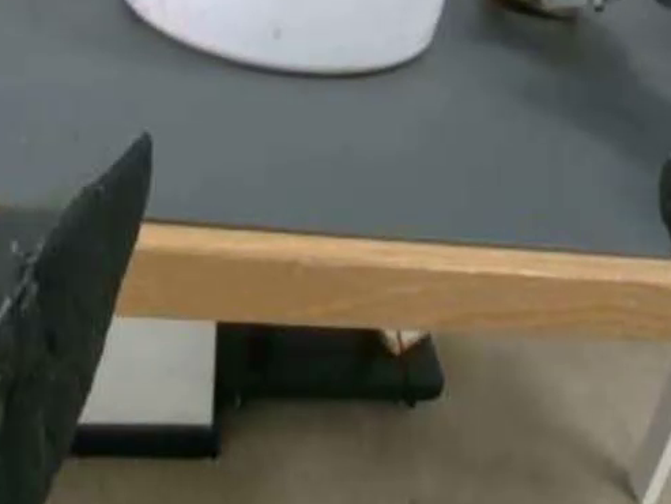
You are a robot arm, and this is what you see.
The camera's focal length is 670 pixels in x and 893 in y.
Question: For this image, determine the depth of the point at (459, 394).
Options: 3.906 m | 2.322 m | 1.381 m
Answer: 1.381 m

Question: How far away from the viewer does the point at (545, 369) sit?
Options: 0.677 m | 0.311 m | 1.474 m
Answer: 1.474 m

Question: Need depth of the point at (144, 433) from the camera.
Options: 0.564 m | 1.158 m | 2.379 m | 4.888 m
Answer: 1.158 m

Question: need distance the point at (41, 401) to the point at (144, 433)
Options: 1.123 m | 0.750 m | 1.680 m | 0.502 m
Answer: 1.123 m

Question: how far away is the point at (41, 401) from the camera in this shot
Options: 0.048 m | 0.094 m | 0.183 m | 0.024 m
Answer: 0.094 m

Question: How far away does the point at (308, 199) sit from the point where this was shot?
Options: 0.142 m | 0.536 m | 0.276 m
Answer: 0.276 m

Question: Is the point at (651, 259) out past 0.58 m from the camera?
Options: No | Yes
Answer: No

